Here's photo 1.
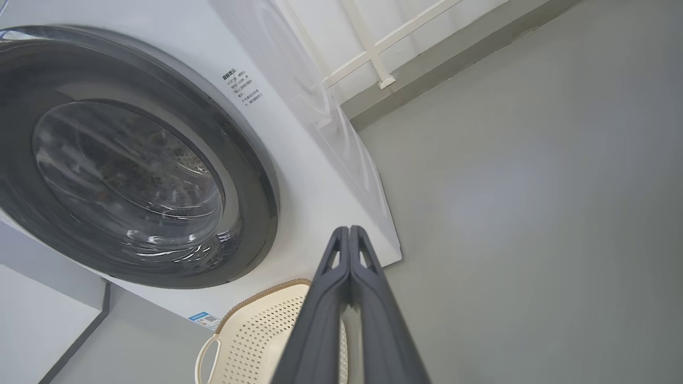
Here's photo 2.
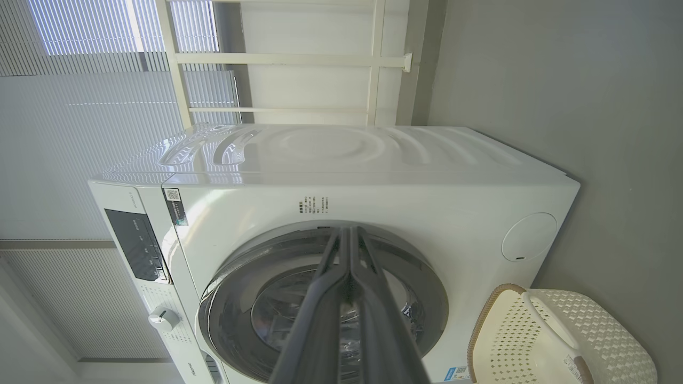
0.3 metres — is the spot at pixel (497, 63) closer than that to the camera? No
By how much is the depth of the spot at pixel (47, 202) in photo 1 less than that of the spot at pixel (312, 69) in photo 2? 0.638 metres
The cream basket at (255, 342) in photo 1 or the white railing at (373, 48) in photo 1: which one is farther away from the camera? The white railing
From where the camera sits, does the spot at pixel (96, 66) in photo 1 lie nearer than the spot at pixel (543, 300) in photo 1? Yes
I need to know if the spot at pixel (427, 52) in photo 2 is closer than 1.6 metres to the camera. Yes
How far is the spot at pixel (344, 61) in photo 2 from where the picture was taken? 1.031 metres
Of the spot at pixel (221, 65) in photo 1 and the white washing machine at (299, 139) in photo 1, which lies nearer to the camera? The spot at pixel (221, 65) in photo 1
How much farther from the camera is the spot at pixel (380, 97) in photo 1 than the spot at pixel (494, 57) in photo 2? 0.408 metres
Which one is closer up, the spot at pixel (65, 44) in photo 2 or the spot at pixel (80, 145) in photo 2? The spot at pixel (65, 44) in photo 2
